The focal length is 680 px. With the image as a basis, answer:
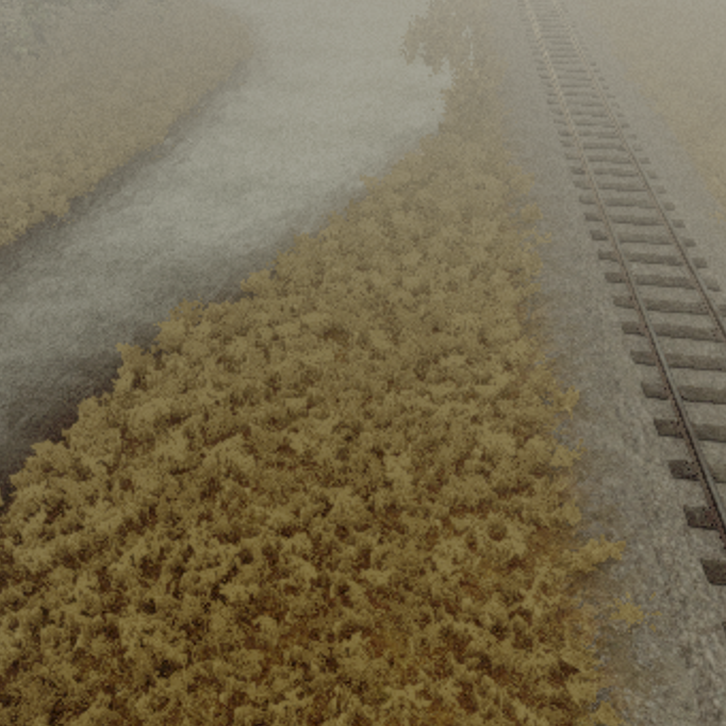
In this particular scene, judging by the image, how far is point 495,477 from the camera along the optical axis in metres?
12.3

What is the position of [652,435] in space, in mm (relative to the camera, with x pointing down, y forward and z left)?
(1262, 12753, -5105)

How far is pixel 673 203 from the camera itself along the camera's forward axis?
19.8 meters

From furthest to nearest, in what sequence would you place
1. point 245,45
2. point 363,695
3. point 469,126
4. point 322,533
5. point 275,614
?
point 245,45 > point 469,126 > point 322,533 > point 275,614 > point 363,695

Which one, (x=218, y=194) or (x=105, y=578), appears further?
(x=218, y=194)

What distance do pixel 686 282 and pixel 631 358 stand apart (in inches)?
139

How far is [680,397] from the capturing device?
521 inches

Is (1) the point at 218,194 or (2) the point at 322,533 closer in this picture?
(2) the point at 322,533

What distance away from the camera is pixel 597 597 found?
10.5 meters

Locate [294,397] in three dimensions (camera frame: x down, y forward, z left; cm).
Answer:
(67, 1398, 147)

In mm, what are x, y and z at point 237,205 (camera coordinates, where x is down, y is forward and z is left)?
(-4848, 20394, 3910)

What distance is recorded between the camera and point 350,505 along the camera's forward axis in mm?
11540

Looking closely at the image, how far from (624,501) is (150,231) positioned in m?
14.1

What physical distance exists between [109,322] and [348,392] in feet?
20.4

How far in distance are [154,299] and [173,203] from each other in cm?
514

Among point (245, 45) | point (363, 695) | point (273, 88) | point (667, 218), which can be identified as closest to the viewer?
point (363, 695)

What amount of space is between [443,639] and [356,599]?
1.38 m

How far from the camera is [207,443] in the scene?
12.9 metres

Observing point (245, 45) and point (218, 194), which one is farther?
point (245, 45)

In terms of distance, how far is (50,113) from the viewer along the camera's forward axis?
79.1 ft

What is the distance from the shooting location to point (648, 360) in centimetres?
1428

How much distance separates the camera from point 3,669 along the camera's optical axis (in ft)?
30.5
